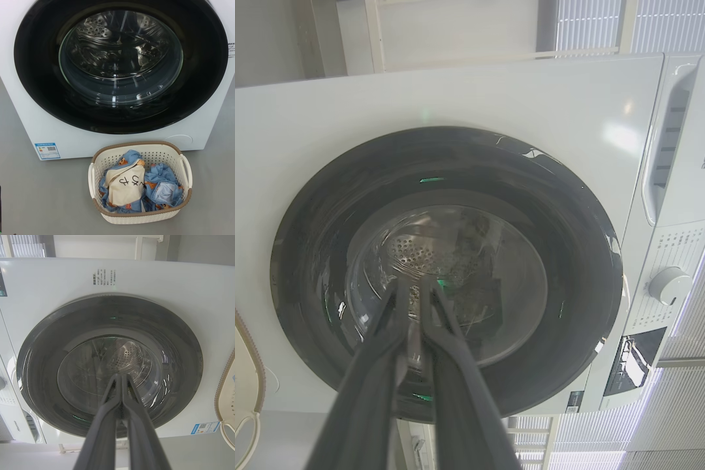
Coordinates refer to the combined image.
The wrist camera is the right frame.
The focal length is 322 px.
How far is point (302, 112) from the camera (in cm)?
36.4
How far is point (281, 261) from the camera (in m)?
0.412
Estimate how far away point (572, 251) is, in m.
0.402
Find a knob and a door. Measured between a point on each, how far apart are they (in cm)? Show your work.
Knob: at (670, 284), depth ≈ 46.8 cm
Door: at (559, 215), depth ≈ 39.3 cm
Difference across the image ≈ 22.0 cm
Depth difference = 46.8 - 39.3 = 7.5 cm
Distance = √(difference across the image² + depth difference²) = √(22.0² + 7.5²) = 23.2 cm
